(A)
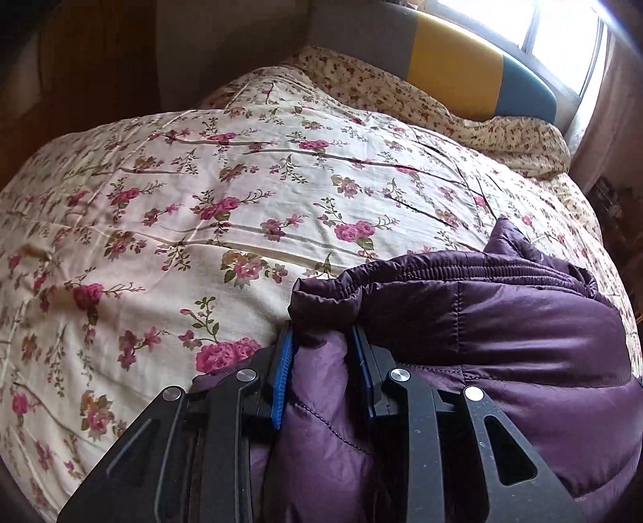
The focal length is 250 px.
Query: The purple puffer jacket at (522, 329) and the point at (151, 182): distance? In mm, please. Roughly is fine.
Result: 288 millimeters
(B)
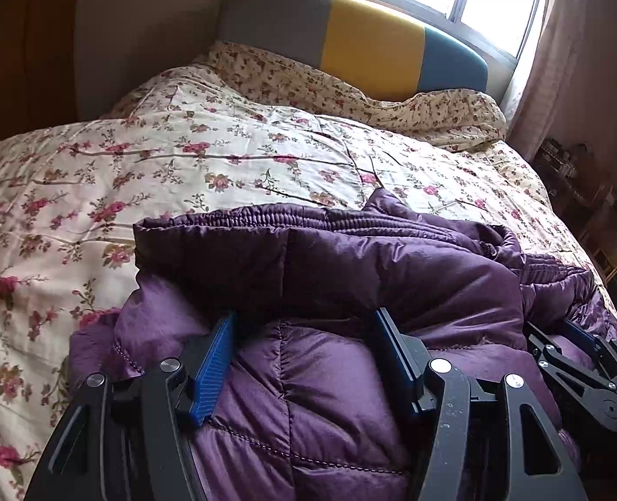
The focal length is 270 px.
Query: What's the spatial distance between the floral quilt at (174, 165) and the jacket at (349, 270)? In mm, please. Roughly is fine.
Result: 220 millimeters
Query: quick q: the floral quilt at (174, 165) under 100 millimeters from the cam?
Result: No
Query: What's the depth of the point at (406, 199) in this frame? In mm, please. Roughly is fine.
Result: 301 millimeters
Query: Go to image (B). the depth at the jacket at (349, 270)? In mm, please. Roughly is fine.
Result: 113 millimeters
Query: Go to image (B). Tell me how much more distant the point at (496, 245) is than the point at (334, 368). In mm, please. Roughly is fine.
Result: 127 millimeters
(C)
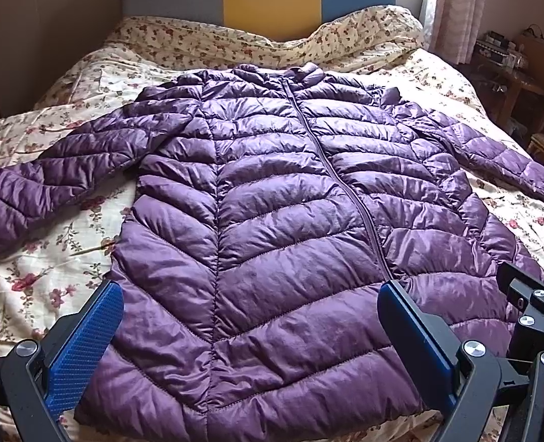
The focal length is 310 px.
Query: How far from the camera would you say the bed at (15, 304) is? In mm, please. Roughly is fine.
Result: 209 millimeters
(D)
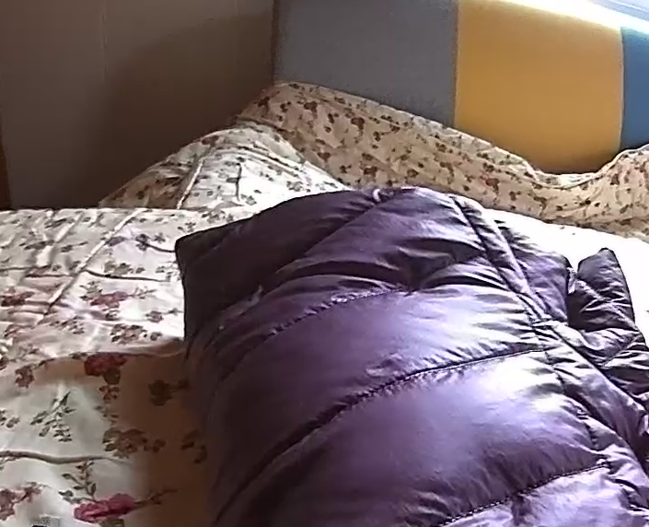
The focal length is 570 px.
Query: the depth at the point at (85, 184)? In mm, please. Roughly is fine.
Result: 1677 millimeters
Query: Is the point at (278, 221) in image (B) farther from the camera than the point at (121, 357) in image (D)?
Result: No
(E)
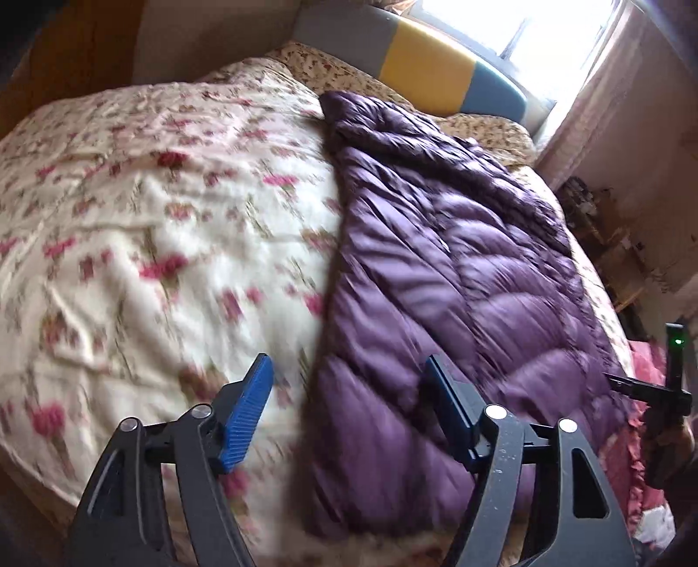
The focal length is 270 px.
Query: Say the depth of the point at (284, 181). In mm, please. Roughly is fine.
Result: 209 millimeters
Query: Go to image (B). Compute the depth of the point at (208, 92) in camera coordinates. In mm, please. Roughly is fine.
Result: 533 millimeters
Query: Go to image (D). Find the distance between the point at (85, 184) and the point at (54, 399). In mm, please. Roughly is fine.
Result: 1510 millimeters
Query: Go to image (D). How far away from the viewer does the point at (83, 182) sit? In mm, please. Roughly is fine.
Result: 1675 millimeters
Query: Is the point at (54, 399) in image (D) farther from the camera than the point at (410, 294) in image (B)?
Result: Yes
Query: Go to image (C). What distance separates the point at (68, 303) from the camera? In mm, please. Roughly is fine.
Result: 223 millimeters
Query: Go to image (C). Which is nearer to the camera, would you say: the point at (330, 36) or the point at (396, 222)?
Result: The point at (396, 222)
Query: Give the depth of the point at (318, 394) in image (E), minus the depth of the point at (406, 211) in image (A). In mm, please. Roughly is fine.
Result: -82 millimeters
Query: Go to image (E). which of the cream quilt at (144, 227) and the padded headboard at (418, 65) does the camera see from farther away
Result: The padded headboard
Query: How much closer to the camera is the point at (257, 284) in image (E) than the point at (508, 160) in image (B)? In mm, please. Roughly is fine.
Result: 644 millimeters
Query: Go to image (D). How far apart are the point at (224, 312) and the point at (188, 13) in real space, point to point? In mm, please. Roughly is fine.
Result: 1388 millimeters
